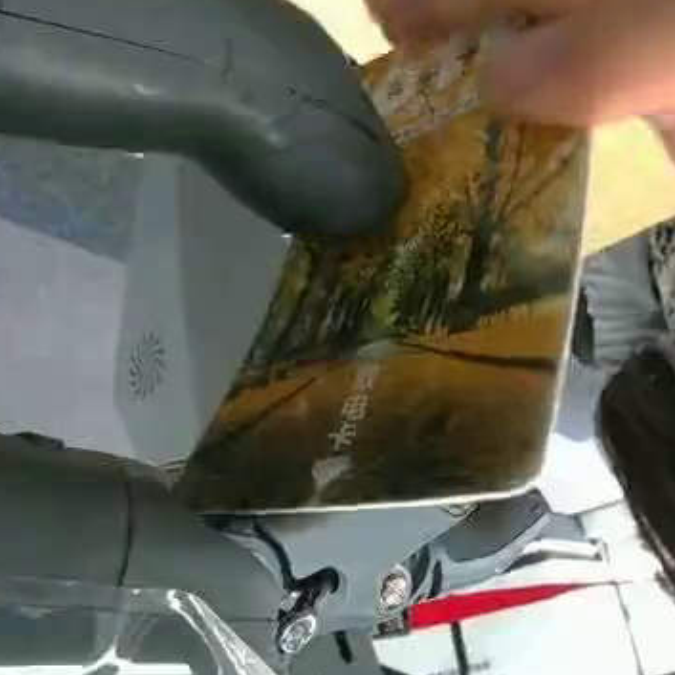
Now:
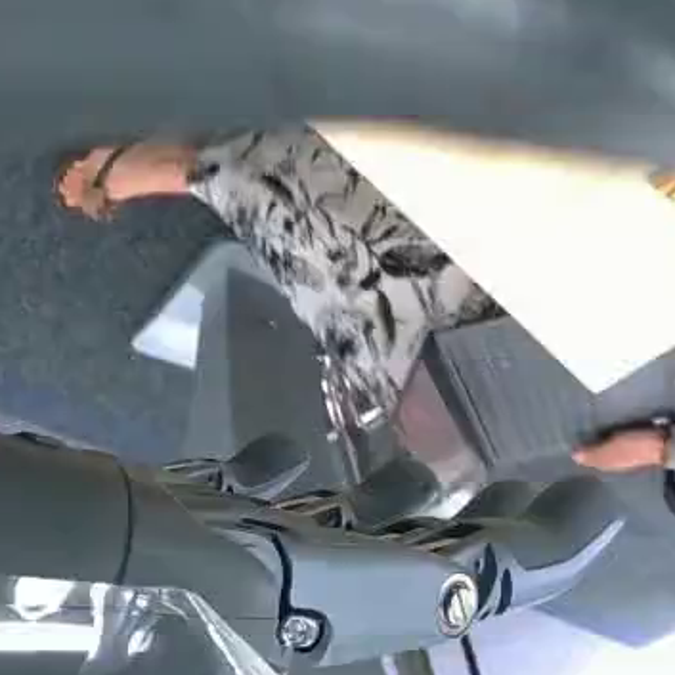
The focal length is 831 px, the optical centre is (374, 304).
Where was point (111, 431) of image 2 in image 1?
[62, 217]
